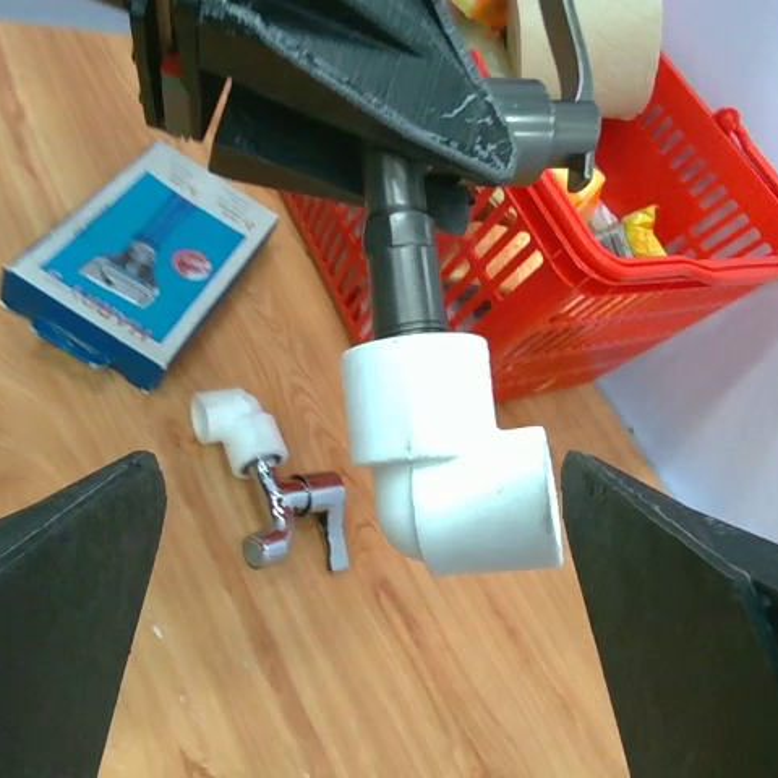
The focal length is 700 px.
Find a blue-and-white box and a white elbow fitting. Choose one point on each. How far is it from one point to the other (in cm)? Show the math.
Blue-and-white box: at (119, 282), depth ≈ 46.1 cm
White elbow fitting: at (467, 509), depth ≈ 14.8 cm
Difference across the image ≈ 20.9 cm
Depth difference = 46.1 − 14.8 = 31.3 cm
Total distance = √(difference across the image² + depth difference²) = √(20.9² + 31.3²) = 37.6 cm
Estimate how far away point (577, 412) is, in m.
0.671
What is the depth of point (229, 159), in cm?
20.0
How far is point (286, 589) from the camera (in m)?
0.436
